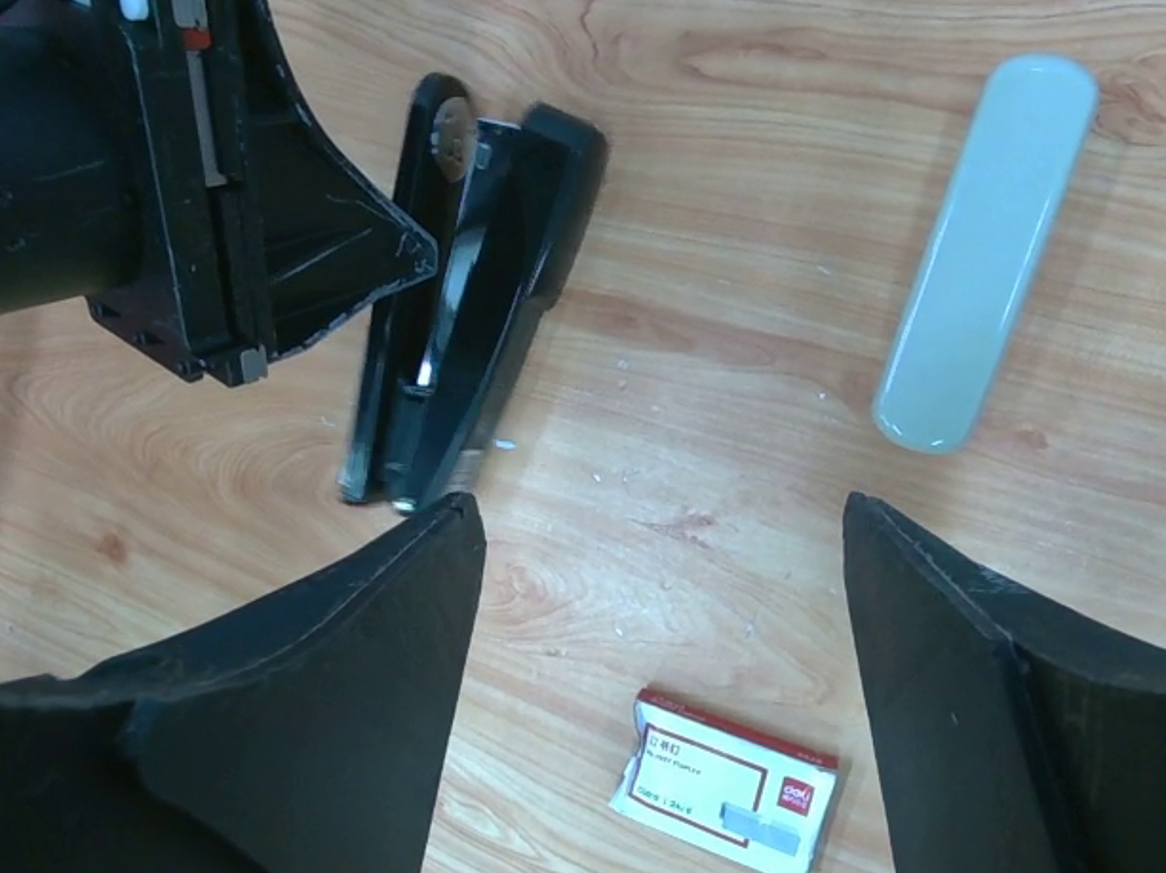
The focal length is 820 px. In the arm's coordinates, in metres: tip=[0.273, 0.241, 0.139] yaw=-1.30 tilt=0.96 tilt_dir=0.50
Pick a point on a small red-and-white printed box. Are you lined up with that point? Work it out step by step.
Small red-and-white printed box: at (721, 786)
Spot straight below the gripper: (765, 492)
Error right in the image ≈ -0.013 m
Error up in the image ≈ -0.093 m
Image right, in the arm's axes = (cos(yaw), sin(yaw)) = (cos(-1.30), sin(-1.30)) = (0.267, -0.964)
Image up, in the arm's axes = (-sin(yaw), cos(yaw)) = (0.964, 0.267)
Move = error right × image right + error up × image up = -0.013 × (0.267, -0.964) + (-0.093) × (0.964, 0.267) = (-0.093, -0.012) m
New position = tip + move = (0.273, 0.241) + (-0.093, -0.012) = (0.180, 0.229) m
Length of the move = √((-0.093)² + (-0.012)²) = 0.094 m
Lined up (within 0.02 m)? 0.094 ≥ 0.02, so no
